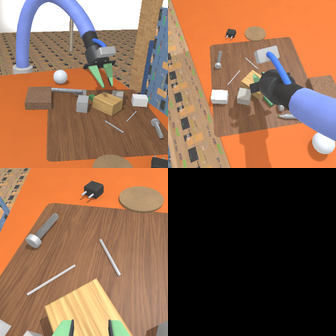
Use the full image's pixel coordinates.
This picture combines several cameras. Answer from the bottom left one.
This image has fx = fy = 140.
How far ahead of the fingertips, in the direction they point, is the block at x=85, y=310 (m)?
~0.038 m.
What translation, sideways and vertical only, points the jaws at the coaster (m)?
0.103 m right, 0.092 m up.
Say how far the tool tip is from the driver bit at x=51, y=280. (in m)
~0.117 m.
